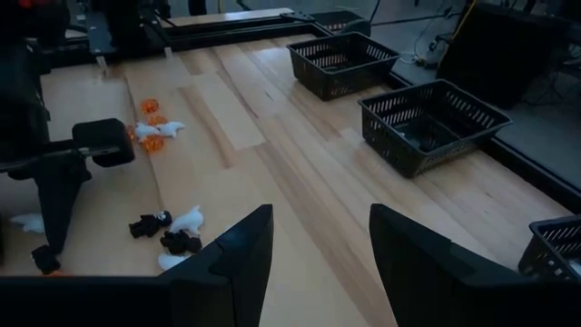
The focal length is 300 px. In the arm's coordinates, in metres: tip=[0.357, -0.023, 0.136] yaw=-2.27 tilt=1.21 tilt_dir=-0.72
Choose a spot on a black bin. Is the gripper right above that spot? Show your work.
Black bin: at (428, 123)
Where the gripper would land: below the image
Gap right in the image: about 0.190 m
Gap up in the image: about 0.289 m
Image right, in the arm's axes = (cos(yaw), sin(yaw)) = (cos(-2.27), sin(-2.27)) = (-0.644, -0.765)
Image up, in the arm's axes = (-sin(yaw), cos(yaw)) = (0.765, -0.644)
Move = gap right * image right + gap up * image up = 0.190 * (-0.644, -0.765) + 0.289 * (0.765, -0.644) = (0.099, -0.331) m
Goal = tip + move = (0.357, -0.023) + (0.099, -0.331) = (0.456, -0.354) m
Distance to move = sqrt(0.099^2 + (-0.331)^2) = 0.345 m
Lined up (within 0.02 m)? 0.345 >= 0.02, so no
